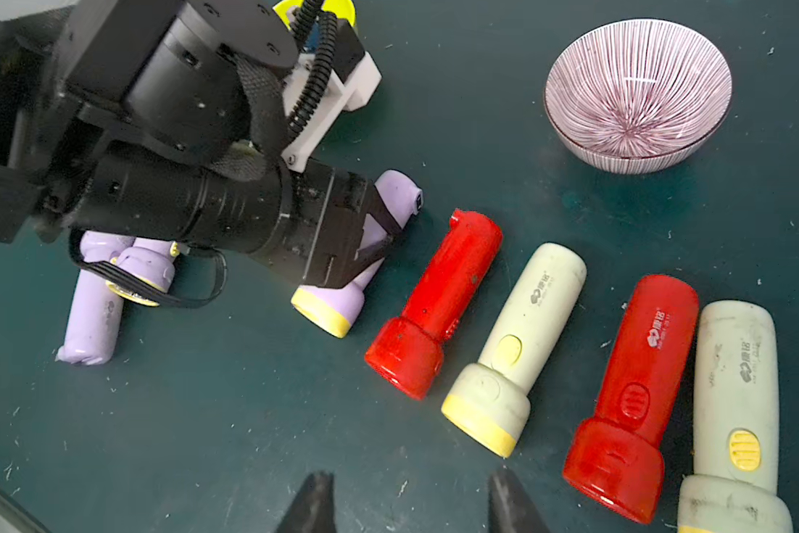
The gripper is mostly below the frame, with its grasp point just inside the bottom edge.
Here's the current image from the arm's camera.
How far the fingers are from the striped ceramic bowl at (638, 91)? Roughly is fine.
36 centimetres

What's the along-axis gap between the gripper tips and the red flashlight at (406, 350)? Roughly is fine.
18 centimetres

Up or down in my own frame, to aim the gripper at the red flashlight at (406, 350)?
down

